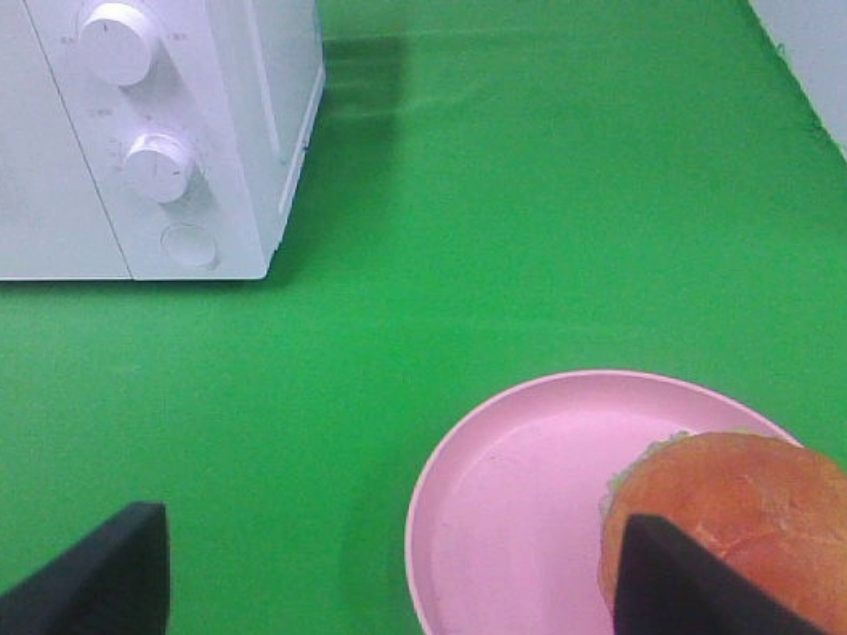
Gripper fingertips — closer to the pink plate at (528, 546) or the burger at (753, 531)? burger
